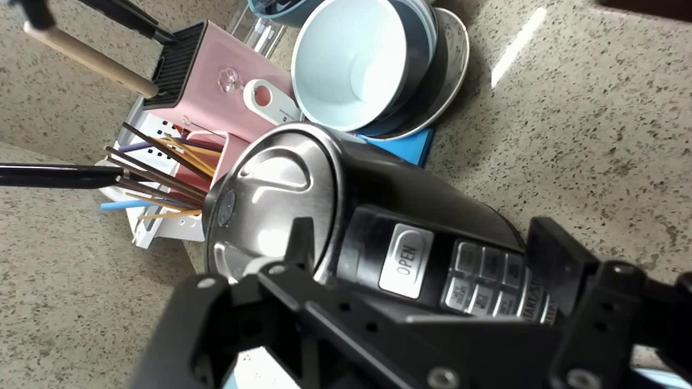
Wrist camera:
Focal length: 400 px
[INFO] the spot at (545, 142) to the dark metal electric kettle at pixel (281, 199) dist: 284mm
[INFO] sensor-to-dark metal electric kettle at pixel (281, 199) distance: 206mm
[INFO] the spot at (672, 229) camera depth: 297mm
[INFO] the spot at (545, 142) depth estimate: 376mm
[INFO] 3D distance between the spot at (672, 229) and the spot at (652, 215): 16mm
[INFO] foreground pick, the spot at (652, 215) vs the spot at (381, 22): the spot at (652, 215)
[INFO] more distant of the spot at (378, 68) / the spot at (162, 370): the spot at (378, 68)
